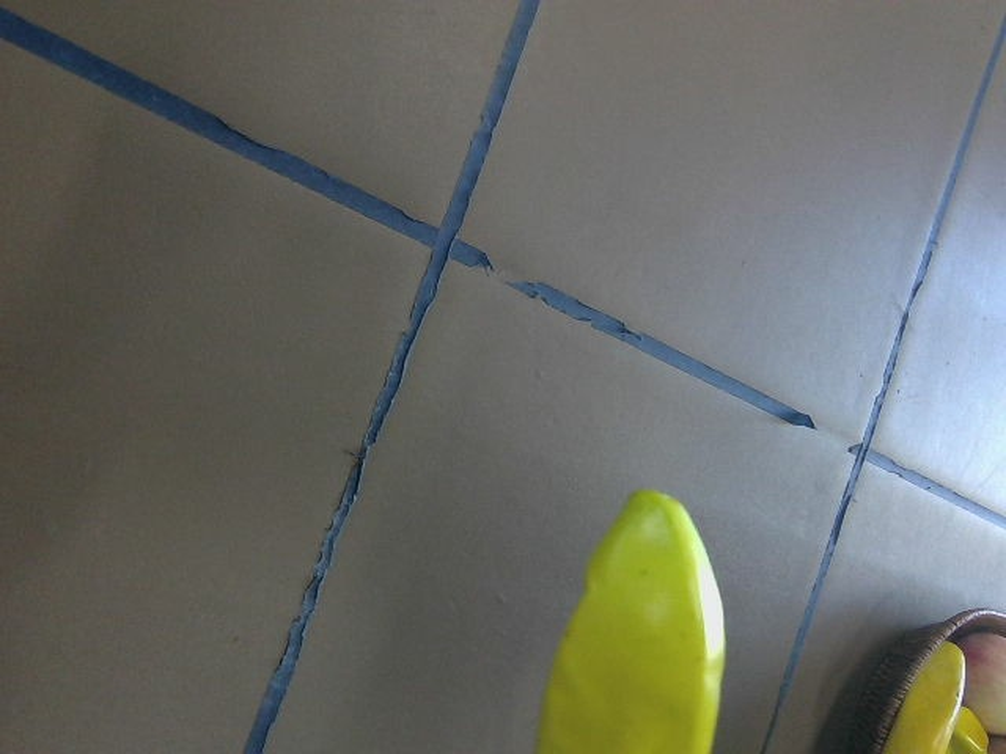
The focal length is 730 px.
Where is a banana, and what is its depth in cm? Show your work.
Position in the image: (928, 715)
Endpoints: (907, 693), (958, 714)
Apparent size = √((958 − 907)² + (714 − 693)²) = 55 px
True size ≈ 4.0 cm
Distance = focal length × true size ÷ apparent size = 730 × 4.0 ÷ 55 = 53.1 cm
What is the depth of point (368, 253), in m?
0.336
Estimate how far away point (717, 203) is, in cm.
44.8
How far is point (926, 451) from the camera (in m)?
0.620
